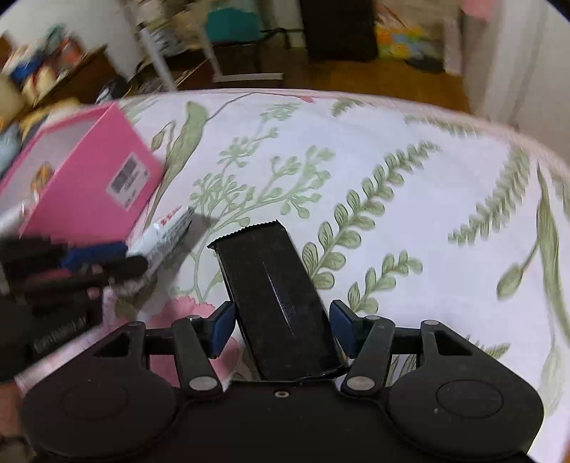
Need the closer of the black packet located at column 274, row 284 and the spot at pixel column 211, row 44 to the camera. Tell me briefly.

The black packet located at column 274, row 284 sits closer.

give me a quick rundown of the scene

A black gripper is reaching over a table with a patterned covering, with a dark rectangular item lying between its fingers. A pink container with white lettering and a whitish object sit on the left. The background is blurred, with what looks like a wooden floor and some furniture.

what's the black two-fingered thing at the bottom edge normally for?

gripping and picking up objects

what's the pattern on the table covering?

leafy sprigs and stems

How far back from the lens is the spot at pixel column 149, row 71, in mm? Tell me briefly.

1478 millimetres, roughly.

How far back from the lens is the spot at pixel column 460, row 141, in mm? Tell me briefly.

228 millimetres from the camera.

